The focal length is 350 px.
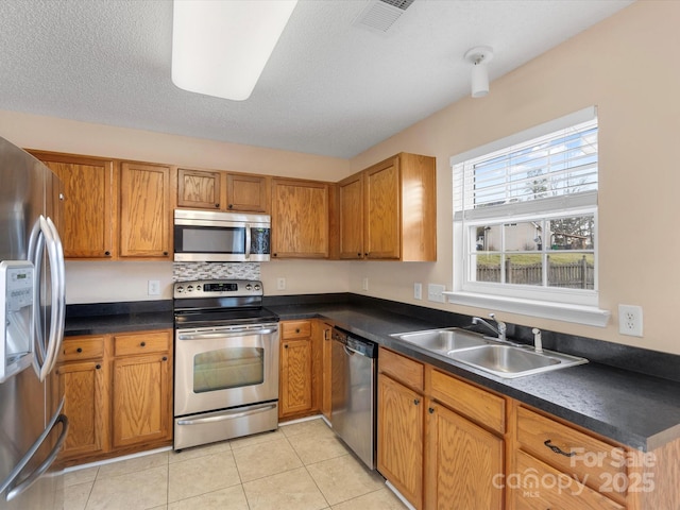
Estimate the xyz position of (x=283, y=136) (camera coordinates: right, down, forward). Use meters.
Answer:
(-0.50, -1.05, 3.12)

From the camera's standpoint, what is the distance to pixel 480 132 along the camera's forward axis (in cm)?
223

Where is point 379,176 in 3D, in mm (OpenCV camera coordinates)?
(307, -602, 2721)

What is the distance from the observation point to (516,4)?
149 centimetres

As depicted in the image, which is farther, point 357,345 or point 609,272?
point 357,345

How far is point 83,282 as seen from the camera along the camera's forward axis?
277 cm

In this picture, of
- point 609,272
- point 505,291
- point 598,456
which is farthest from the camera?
point 505,291

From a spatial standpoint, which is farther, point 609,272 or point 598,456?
point 609,272

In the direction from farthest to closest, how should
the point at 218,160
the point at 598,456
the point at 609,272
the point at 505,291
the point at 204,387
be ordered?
1. the point at 218,160
2. the point at 204,387
3. the point at 505,291
4. the point at 609,272
5. the point at 598,456

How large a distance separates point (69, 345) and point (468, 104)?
3015 millimetres

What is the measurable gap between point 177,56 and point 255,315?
74.8 inches

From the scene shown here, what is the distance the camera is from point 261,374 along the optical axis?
2.76 meters

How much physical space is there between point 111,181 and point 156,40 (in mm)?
1263

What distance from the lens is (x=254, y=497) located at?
204 cm

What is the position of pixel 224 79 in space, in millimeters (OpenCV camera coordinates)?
(-568, -867, 1739)

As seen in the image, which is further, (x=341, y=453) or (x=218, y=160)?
(x=218, y=160)

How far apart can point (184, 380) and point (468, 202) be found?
2.35 m

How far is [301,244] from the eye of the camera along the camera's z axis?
10.8 feet

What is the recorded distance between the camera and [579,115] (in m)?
1.70

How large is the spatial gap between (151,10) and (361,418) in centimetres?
246

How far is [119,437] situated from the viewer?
2.38 m

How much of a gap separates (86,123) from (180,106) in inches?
35.8

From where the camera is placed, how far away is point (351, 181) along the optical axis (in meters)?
3.12
